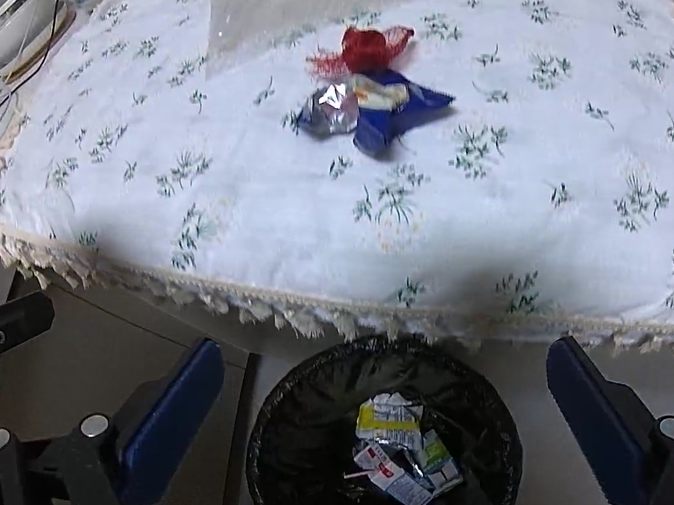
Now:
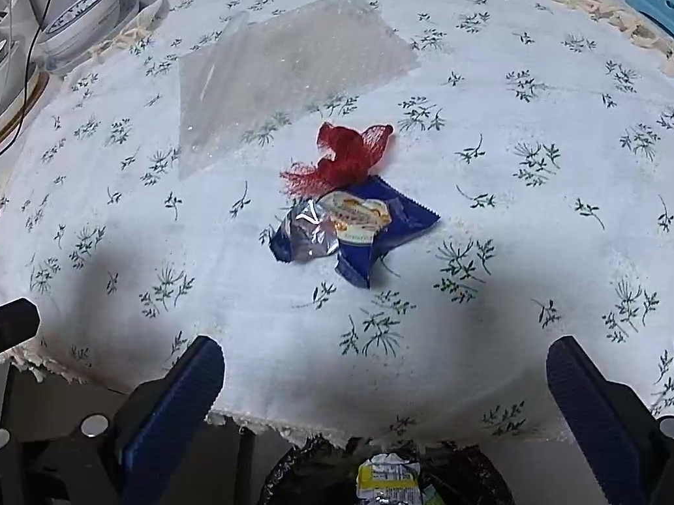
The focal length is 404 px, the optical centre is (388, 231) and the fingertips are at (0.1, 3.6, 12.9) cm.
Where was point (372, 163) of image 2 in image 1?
[393, 56]
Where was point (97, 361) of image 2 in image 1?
[105, 244]
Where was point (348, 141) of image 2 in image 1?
[370, 38]
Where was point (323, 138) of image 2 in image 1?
[348, 37]
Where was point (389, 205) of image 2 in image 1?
[408, 87]
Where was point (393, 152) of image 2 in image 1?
[413, 54]
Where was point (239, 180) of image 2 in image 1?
[264, 75]
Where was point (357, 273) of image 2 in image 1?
[376, 134]
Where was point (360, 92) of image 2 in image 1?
[384, 9]
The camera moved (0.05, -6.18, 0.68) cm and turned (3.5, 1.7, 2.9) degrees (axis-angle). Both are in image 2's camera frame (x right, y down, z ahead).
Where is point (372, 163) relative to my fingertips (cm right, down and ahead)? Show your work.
Match in image 1: (393, 56)
Lens distortion: too large to triangulate
Estimated depth ≈ 26.6 cm
Right of the camera = (x - centre x) × depth / focal length = (372 - 388) × 26.6 / 404 = -1.1 cm
Down from the camera = (y - centre y) × depth / focal length = (163 - 231) × 26.6 / 404 = -4.5 cm
From the fingertips = (right, down, depth) - fingertips = (-1.1, -4.5, 26.6) - (0.1, 3.6, 12.9) = (-1.2, -8.1, 13.7) cm
Would the fingertips close on that exact spot? no
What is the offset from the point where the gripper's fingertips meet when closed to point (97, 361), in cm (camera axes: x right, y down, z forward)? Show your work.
Match in image 1: (105, 244)
Lens distortion: too large to triangulate
Estimated depth ≈ 23.0 cm
Right of the camera ≈ -21.6 cm
Down from the camera ≈ 9.6 cm
From the fingertips = (right, down, depth) - fingertips = (-21.6, 9.6, 23.0) - (0.1, 3.6, 12.9) = (-21.7, 6.0, 10.1) cm
Would the fingertips close on that exact spot? no
